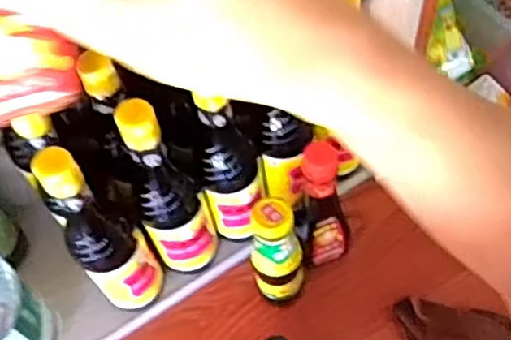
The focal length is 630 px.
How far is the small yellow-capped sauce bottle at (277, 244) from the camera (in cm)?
64.9
